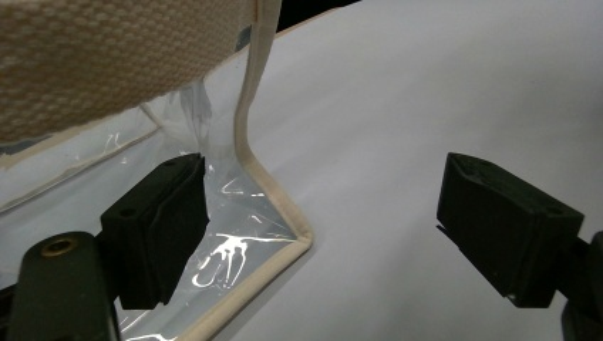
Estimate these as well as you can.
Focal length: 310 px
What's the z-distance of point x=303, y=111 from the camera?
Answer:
0.315 metres
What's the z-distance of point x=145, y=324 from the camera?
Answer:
0.162 metres
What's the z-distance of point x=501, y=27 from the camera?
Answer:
0.409 metres
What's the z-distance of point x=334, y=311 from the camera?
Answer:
0.153 metres
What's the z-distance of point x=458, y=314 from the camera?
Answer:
0.142 metres
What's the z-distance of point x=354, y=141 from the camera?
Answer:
0.262 metres
